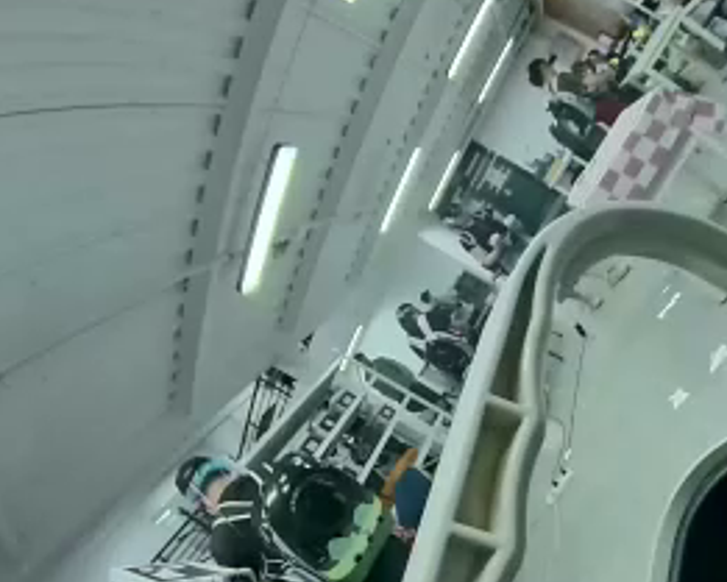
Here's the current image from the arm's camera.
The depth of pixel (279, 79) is 105.5 in.
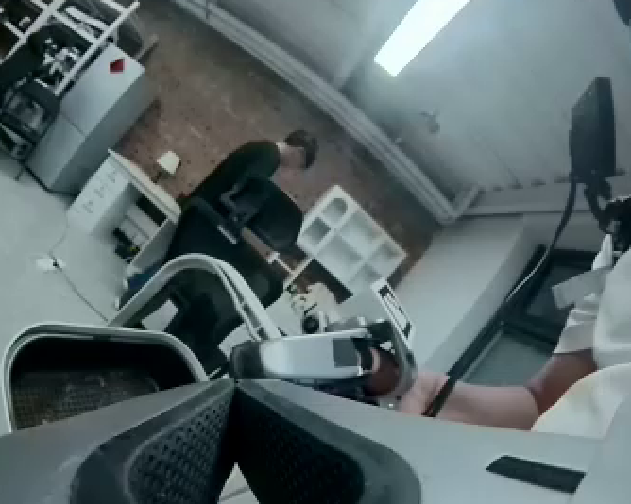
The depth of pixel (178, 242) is 42.0 in.
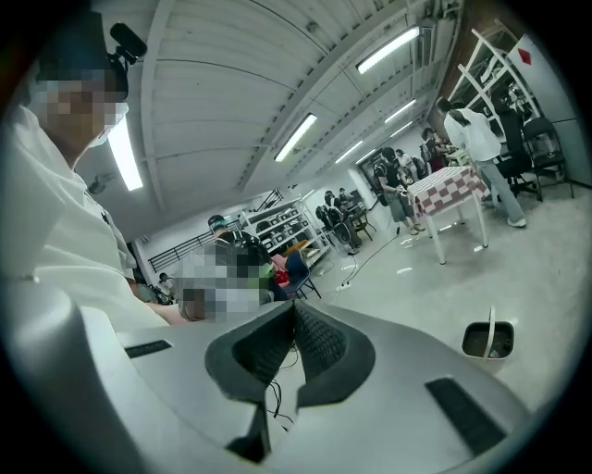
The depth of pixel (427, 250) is 54.8 in.
